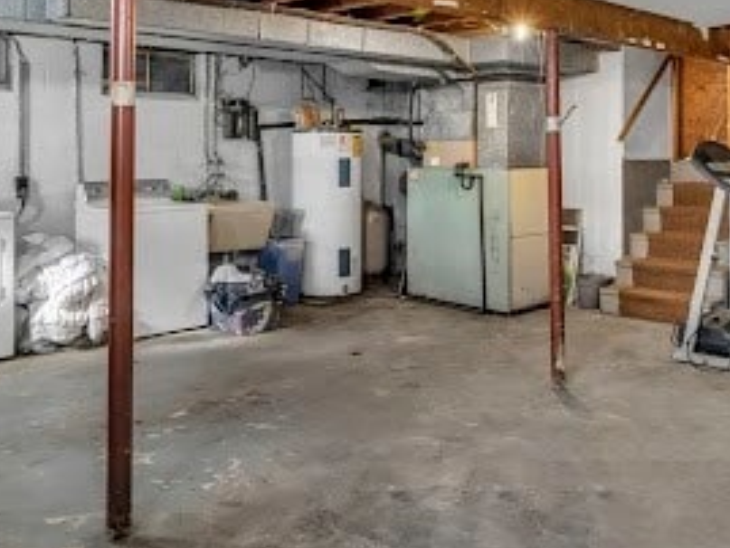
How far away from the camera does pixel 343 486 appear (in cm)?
325

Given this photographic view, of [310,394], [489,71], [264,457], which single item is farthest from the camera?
[489,71]

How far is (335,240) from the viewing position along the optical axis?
712 centimetres

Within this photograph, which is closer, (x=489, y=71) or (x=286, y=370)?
(x=286, y=370)

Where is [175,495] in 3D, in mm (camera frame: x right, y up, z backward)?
(-705, -835, -3262)

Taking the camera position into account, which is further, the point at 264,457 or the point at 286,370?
the point at 286,370

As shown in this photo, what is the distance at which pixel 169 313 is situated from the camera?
6.08m

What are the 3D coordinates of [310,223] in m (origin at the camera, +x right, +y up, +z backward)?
(-0.44, 0.48, -7.21)

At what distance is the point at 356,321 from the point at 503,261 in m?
1.27

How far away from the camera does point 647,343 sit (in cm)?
542

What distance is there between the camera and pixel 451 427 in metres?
3.89

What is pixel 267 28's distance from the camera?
5415mm

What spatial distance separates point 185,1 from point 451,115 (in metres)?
2.79

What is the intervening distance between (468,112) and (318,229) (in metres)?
1.69

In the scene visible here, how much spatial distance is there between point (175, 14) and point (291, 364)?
90.9 inches

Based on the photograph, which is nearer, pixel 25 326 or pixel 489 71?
pixel 25 326

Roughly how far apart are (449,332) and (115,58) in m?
3.61

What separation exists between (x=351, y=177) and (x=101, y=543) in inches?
181

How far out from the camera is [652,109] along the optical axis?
6.82 metres

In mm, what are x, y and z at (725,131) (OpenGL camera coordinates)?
(3342, 1318, -6873)

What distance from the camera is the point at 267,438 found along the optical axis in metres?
3.83

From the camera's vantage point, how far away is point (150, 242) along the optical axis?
19.4 ft

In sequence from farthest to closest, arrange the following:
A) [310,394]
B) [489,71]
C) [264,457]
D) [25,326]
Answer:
[489,71] → [25,326] → [310,394] → [264,457]
